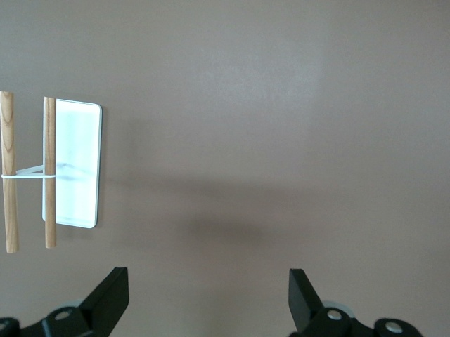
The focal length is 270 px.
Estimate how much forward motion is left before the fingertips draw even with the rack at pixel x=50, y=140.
I'd say 24.9 cm.
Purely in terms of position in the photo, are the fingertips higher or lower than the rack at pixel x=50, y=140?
In the photo, the fingertips appear lower than the rack at pixel x=50, y=140.
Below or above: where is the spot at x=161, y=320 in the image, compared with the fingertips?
In the image, the spot at x=161, y=320 is below the fingertips.
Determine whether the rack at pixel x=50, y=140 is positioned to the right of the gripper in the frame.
No.
